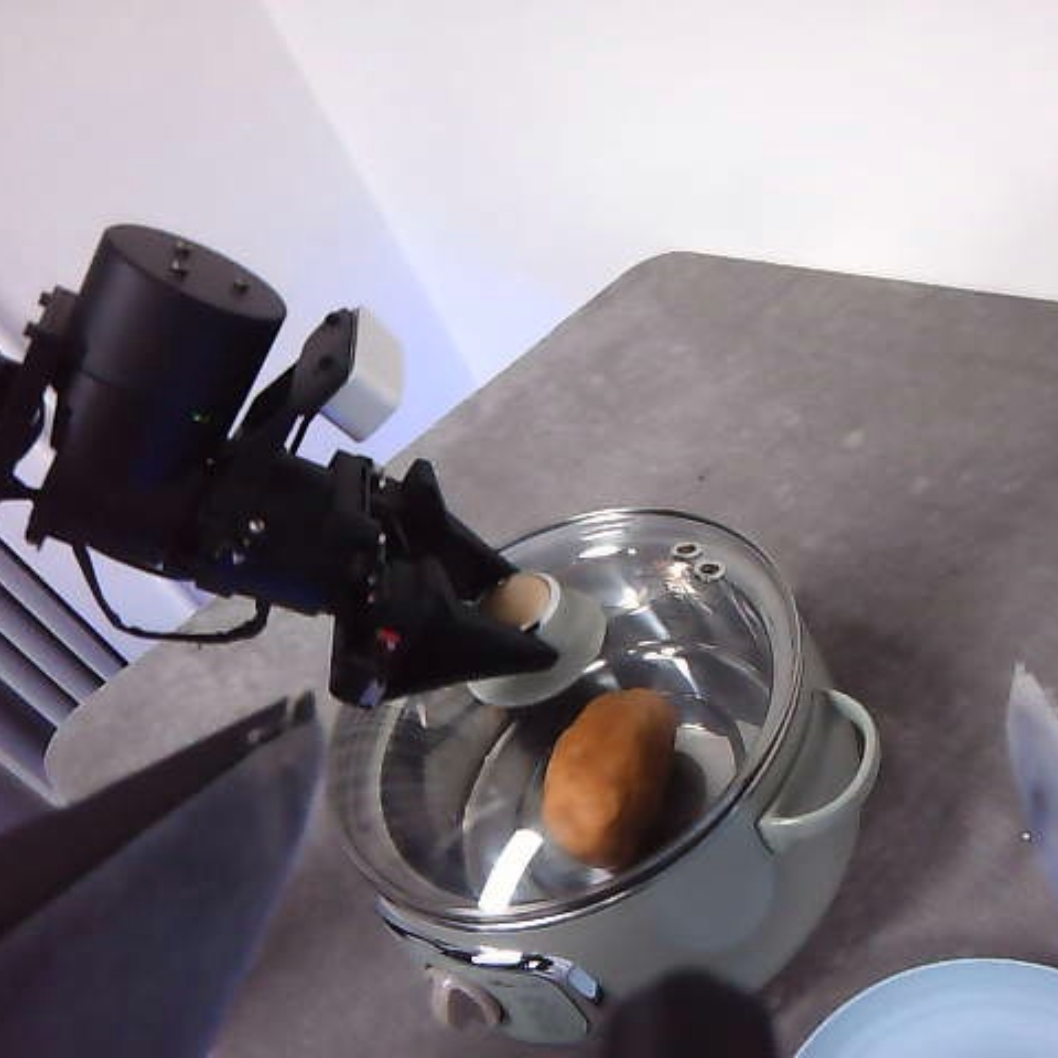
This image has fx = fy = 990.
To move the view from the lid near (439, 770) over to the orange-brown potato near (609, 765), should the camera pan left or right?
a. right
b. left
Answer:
a
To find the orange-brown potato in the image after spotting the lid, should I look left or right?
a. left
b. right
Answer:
b
